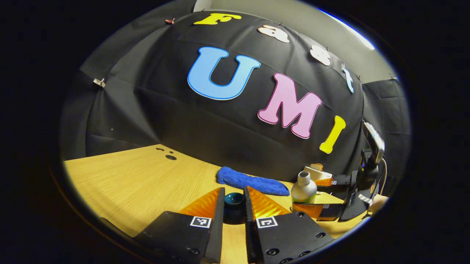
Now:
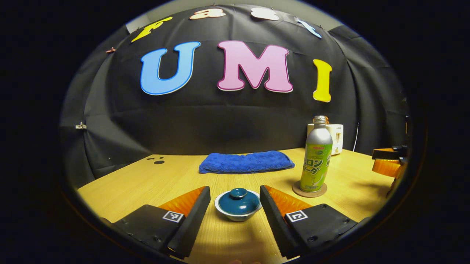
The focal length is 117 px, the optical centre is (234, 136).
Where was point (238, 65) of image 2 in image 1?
[281, 102]
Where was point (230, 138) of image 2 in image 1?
[244, 158]
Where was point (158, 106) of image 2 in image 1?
[195, 105]
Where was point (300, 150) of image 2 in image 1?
[290, 184]
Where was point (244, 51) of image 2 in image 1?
[290, 90]
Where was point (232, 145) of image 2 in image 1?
[243, 164]
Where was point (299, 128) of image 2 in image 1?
[297, 167]
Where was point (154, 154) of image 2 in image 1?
[162, 145]
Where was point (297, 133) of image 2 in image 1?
[294, 171]
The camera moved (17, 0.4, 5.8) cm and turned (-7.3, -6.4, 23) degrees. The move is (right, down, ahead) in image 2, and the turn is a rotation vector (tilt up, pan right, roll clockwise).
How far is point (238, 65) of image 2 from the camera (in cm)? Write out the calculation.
Match in image 1: (281, 102)
Lens distortion: too large to triangulate
Depth by eye: about 43.7 cm
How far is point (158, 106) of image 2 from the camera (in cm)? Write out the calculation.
Match in image 1: (195, 105)
Lens distortion: too large to triangulate
Depth by eye: about 47.1 cm
